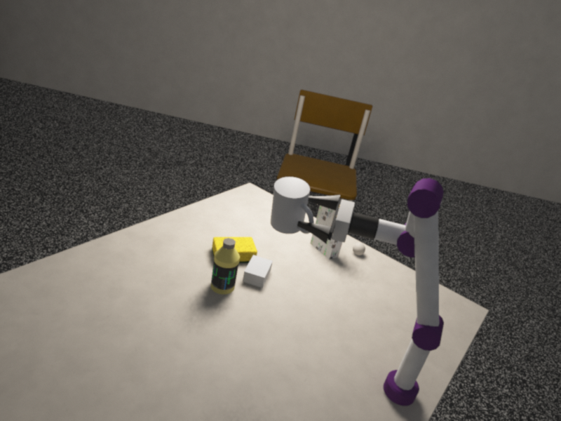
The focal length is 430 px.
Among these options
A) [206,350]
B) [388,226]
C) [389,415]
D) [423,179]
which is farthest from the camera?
[206,350]

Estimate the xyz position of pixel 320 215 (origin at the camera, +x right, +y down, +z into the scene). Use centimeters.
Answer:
(11.9, 1.6, 130.6)

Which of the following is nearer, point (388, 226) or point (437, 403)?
point (388, 226)

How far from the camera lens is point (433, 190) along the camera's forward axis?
70.7 centimetres

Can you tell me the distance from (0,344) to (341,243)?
0.88 metres

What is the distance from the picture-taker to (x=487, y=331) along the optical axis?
88.33 inches

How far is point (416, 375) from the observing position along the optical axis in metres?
0.87

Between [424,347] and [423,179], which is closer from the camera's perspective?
[423,179]

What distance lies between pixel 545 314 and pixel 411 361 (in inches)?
81.16

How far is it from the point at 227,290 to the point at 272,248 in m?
0.26

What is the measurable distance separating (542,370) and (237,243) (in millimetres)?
1742

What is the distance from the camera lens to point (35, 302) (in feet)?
3.13

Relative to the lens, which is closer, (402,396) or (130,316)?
(402,396)

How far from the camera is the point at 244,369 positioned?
2.957 ft

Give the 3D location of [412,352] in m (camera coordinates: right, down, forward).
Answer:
(0.258, 0.277, 0.847)

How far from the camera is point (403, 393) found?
0.88 metres

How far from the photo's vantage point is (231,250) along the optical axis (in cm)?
104.7

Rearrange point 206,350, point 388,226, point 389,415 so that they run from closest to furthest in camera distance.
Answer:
point 388,226 < point 389,415 < point 206,350

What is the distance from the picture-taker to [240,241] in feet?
4.06

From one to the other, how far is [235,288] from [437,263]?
0.54 m

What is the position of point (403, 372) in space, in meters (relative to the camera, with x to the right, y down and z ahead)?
(0.248, 0.326, 0.874)

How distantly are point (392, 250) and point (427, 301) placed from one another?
2040 mm

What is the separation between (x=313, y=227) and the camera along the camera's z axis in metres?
0.80
